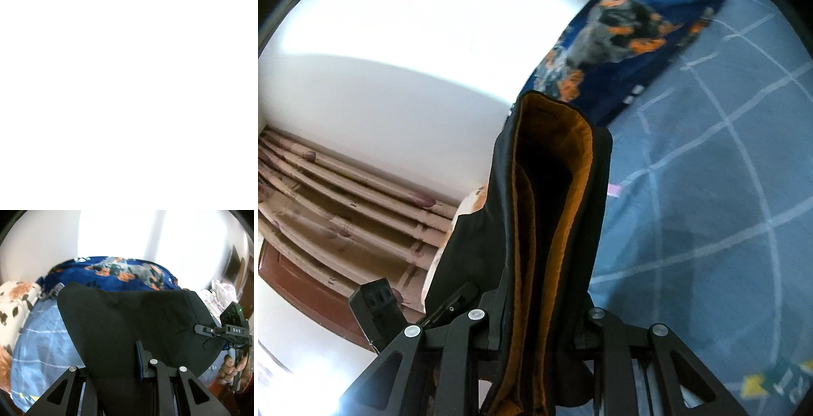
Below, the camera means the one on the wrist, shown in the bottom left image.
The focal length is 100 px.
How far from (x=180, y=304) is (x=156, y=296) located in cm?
6.0

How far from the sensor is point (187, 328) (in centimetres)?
16.9

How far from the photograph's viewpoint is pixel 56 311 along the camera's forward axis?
0.33 meters

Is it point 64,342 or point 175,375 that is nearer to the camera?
point 175,375

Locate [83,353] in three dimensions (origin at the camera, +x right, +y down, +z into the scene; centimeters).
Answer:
(-4.9, 4.1, 9.5)

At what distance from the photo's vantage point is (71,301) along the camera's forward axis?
124mm

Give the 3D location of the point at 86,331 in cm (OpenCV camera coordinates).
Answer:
(-5.0, 1.7, 11.0)

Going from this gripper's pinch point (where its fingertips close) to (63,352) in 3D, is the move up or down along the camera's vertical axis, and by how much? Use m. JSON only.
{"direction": "down", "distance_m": 0.070}

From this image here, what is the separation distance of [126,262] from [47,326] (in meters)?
0.50

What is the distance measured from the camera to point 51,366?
0.619ft

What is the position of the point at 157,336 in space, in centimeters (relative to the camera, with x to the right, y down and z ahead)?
(5.1, 3.2, 15.6)

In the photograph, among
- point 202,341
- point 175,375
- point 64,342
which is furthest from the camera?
point 64,342

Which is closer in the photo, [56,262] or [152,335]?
[152,335]

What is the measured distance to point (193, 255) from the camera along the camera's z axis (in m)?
0.57

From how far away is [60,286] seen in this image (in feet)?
1.15

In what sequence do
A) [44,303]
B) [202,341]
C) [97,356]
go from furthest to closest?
1. [44,303]
2. [202,341]
3. [97,356]

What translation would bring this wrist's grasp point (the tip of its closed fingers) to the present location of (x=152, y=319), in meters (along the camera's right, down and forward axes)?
(0.045, -0.030, 0.039)

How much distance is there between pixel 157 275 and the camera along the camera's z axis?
48.8 centimetres

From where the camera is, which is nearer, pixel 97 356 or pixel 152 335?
pixel 97 356

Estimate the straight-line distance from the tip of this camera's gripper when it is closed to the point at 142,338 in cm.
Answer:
2.6

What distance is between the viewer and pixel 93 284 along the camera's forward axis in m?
0.39

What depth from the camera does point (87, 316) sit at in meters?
0.12

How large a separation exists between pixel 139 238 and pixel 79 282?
0.43 metres

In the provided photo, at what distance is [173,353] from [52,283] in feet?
1.85

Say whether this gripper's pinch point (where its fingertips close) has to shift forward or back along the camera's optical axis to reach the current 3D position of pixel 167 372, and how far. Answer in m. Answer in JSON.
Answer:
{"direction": "back", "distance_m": 0.065}

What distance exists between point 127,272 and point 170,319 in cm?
35.1

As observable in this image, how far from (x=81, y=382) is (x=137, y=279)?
17.98 inches
